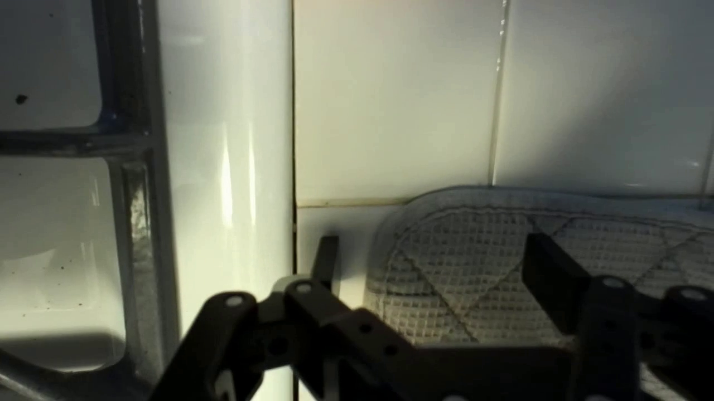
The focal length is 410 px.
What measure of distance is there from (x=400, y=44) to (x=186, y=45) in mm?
76

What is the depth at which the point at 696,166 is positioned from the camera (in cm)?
18.6

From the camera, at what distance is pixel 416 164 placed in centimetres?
16.3

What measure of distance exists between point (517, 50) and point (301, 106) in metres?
0.09

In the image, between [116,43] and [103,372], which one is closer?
[116,43]

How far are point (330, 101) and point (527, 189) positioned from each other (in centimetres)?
9.0

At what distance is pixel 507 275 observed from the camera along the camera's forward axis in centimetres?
17.2

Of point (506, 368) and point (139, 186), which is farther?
point (139, 186)

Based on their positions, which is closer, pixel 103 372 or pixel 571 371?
pixel 571 371

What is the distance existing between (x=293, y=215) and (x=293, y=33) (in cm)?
6.8

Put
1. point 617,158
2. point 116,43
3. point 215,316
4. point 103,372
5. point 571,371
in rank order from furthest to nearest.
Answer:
point 617,158 > point 103,372 > point 116,43 > point 215,316 > point 571,371

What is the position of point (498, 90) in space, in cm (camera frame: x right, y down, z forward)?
(5.5, -4.5, 16.3)

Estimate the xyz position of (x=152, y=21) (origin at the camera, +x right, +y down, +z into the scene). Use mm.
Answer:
(-70, -62, 139)

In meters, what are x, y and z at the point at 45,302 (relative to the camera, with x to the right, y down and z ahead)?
(-0.139, 0.044, 0.181)

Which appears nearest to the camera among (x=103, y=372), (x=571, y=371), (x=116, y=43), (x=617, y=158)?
(x=571, y=371)

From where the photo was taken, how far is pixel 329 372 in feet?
0.33

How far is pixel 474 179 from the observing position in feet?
0.55

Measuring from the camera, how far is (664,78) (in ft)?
0.58

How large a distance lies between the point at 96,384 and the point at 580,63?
0.23 metres

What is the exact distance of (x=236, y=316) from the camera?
104 mm

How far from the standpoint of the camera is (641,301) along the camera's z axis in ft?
0.38

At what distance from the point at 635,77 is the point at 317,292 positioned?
16.1 centimetres

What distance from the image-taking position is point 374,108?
0.510 ft
